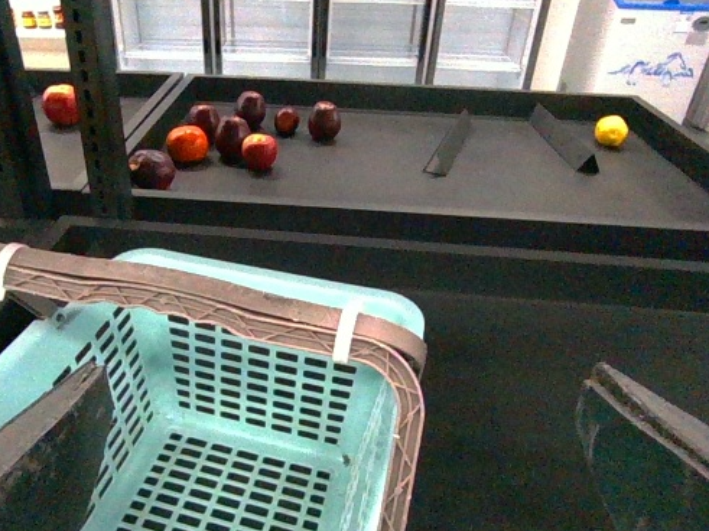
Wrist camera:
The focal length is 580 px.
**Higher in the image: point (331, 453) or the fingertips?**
the fingertips

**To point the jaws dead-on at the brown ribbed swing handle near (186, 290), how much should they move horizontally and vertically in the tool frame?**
63mm to the left; 99mm down

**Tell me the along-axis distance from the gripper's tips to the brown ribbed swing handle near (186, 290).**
181mm

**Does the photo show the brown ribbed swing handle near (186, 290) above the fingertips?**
yes

